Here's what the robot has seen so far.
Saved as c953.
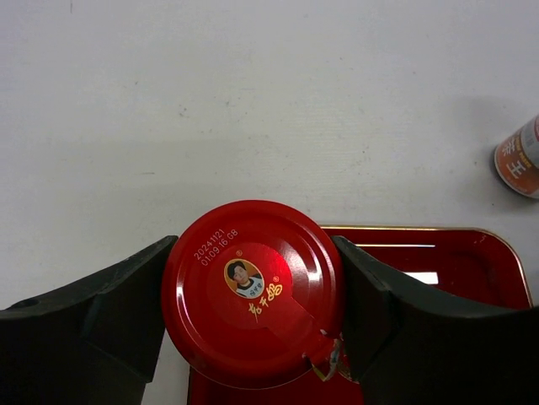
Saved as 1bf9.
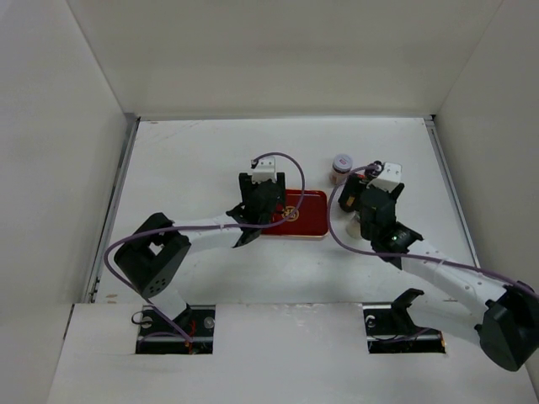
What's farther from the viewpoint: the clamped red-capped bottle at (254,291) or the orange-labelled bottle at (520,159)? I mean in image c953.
the orange-labelled bottle
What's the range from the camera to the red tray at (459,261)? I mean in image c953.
10.3 inches
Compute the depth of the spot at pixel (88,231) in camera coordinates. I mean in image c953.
10.3 inches
